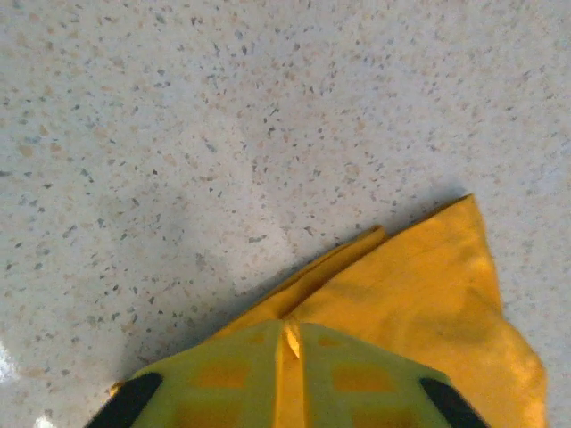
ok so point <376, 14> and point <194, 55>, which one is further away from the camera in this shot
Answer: Point <376, 14>
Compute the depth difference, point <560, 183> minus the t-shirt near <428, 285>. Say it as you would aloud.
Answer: Six centimetres
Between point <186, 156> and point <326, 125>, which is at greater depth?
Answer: Point <326, 125>
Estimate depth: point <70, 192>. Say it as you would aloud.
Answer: Twelve centimetres
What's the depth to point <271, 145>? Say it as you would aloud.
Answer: Fifteen centimetres
